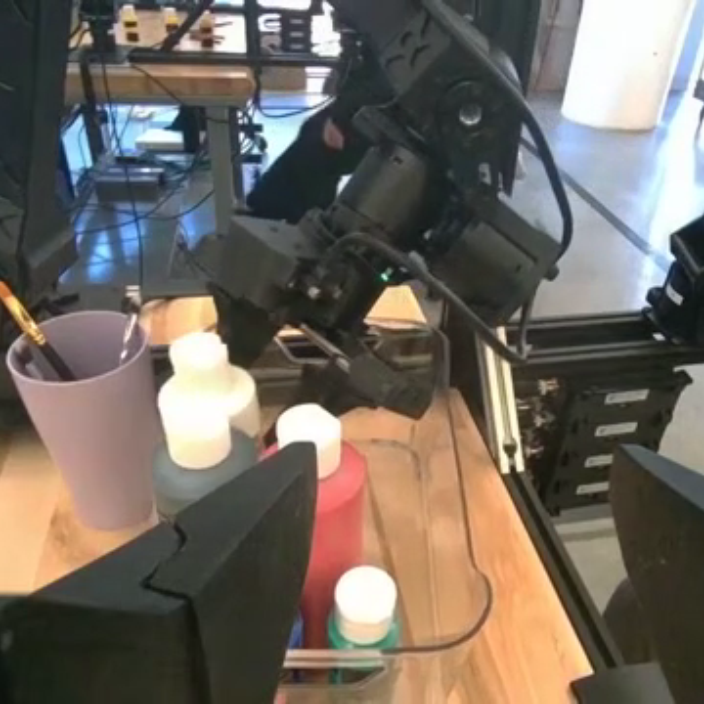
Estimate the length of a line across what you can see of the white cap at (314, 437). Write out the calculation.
Real size ≈ 3.1 cm
Edge pixels: (284, 413), (339, 457)
Size in the image = √((339 - 284)² + (457 - 413)²) = 70 px
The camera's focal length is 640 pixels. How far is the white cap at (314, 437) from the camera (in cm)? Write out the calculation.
Distance from the camera = focal length × real size / size in the image = 640 × 3.1 / 70 = 28.3 cm
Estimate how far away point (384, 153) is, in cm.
37.1
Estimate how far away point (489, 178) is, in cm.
35.9
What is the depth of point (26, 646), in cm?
3.6
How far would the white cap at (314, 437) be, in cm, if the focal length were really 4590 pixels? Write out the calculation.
Distance from the camera = focal length × real size / size in the image = 4590 × 3.1 / 70 = 203.3 cm
